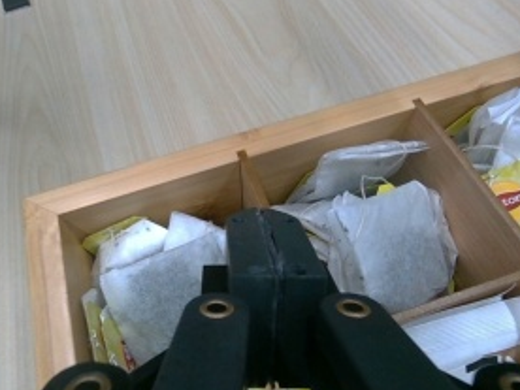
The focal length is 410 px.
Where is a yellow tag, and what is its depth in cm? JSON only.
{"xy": [517, 181], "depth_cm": 14.3}
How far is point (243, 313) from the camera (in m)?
0.07
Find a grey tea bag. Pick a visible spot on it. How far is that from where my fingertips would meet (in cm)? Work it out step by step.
Where the fingertips would meet: pixel (255, 238), depth ≈ 11.2 cm
Grey tea bag: pixel (372, 161), depth ≈ 14.6 cm
Ahead = object depth − fingertip depth = 14.6 − 11.2 = 3.4 cm
Right of the fingertips ≈ 4.4 cm
Down from the fingertips ≈ -2.5 cm
Straight-line distance = √(ahead² + right² + down²) = √(3.4² + 4.4² + (-2.5)²) = 6.1 cm
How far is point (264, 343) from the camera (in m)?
0.08
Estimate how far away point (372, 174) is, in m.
0.15
